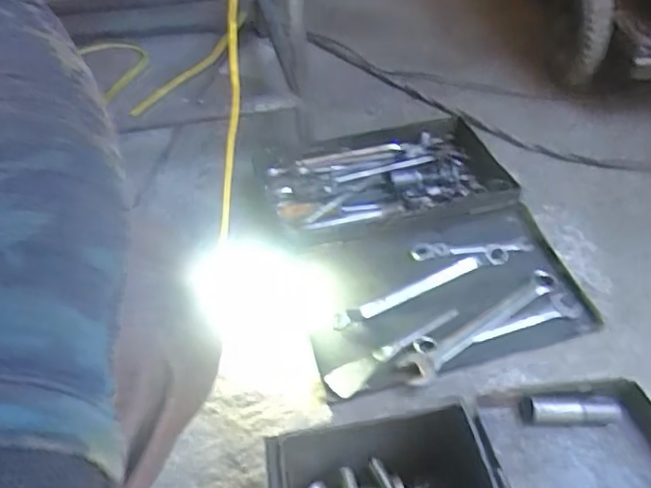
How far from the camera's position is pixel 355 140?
0.898 metres

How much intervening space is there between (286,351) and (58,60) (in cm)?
49.9

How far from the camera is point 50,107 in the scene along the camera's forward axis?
0.218 metres

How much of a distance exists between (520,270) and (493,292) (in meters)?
0.050

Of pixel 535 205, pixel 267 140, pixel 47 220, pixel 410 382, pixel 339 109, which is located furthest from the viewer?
pixel 339 109

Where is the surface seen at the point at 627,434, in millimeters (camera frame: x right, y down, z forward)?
(246, 155, 497)

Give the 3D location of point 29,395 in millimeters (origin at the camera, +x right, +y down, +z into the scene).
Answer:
(-72, 37, 149)

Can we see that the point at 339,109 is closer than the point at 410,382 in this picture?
No

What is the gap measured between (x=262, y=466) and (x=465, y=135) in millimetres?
580

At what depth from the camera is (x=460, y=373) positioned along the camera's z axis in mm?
660

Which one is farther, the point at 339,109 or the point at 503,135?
the point at 339,109

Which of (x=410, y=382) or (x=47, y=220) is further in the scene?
(x=410, y=382)

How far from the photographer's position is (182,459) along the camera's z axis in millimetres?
606

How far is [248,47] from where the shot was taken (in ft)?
4.085

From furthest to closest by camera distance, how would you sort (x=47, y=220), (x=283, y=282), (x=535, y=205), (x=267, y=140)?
(x=267, y=140) → (x=535, y=205) → (x=283, y=282) → (x=47, y=220)

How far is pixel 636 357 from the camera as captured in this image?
0.678 metres

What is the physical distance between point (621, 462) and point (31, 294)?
479mm

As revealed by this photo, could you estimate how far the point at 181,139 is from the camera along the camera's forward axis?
3.026 ft

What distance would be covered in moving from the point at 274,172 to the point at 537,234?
1.217 feet

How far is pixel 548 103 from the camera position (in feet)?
3.358

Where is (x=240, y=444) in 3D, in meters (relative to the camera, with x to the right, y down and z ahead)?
(-0.085, 0.202, 0.616)

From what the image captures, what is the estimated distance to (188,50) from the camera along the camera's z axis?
1.306 meters

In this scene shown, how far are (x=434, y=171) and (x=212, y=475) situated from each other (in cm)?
50.8
